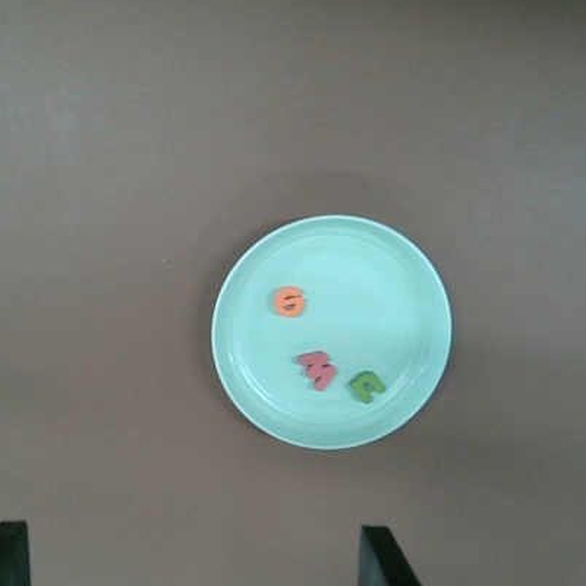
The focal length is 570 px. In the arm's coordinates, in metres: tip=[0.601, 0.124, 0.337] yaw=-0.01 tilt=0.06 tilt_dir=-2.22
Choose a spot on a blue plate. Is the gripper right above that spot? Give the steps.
Blue plate: pixel (374, 311)
Where the gripper would land: (234, 337)
Offset right in the image ≈ 0.119 m
Offset up in the image ≈ 0.021 m
Image right, in the arm's axes = (cos(yaw), sin(yaw)) = (cos(-0.01), sin(-0.01)) = (1.000, -0.010)
Image up, in the arm's axes = (-sin(yaw), cos(yaw)) = (0.010, 1.000)
Move = offset right × image right + offset up × image up = 0.119 × (1.000, -0.010) + 0.021 × (0.010, 1.000) = (0.119, 0.020) m
Goal = tip + move = (0.601, 0.124) + (0.119, 0.020) = (0.720, 0.144) m
Length of the move = √(0.119² + 0.020²) = 0.121 m
Lined up (within 0.02 m)? 0.121 ≥ 0.02, so no
